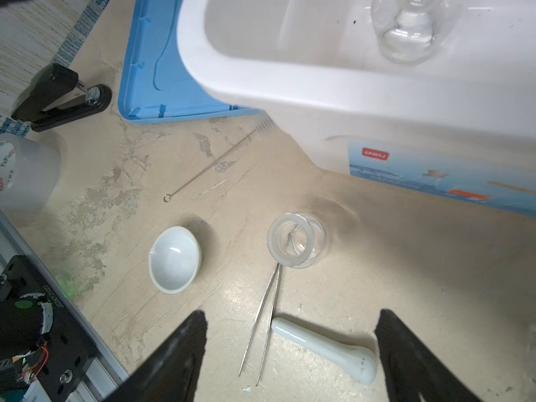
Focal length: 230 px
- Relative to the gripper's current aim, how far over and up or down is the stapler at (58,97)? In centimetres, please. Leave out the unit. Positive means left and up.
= (32.7, 5.8)
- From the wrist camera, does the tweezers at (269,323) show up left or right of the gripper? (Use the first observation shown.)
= left
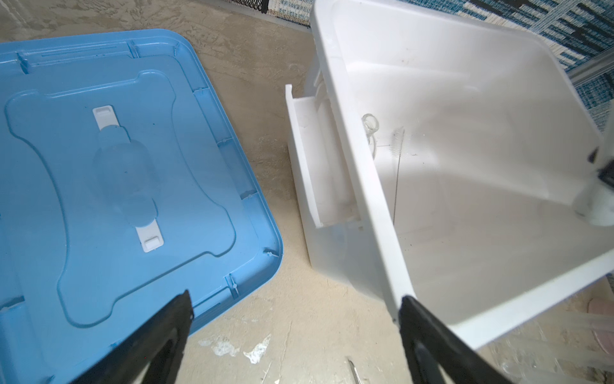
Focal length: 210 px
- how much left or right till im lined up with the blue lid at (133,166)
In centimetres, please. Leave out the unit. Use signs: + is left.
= 17.5
